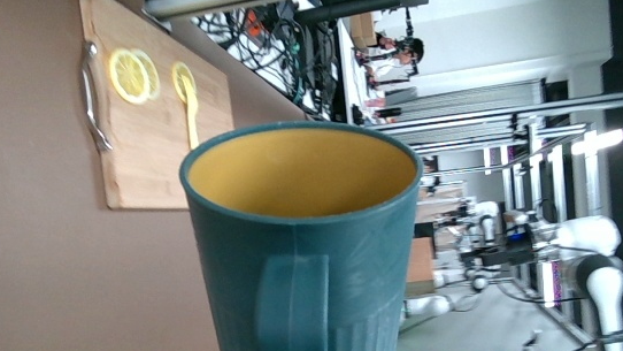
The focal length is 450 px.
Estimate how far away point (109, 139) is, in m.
0.48
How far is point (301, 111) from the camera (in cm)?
120.6
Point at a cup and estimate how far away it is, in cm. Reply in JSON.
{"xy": [301, 206], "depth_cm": 19.4}
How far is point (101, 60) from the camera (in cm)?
47.8
